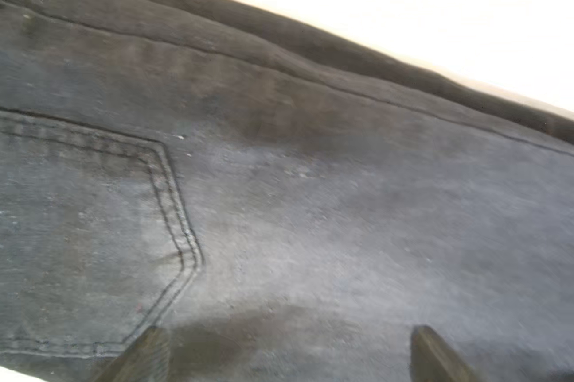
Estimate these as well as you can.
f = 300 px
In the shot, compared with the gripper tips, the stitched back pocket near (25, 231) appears higher.
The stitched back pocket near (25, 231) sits 12.8 cm from the gripper's fingertips.
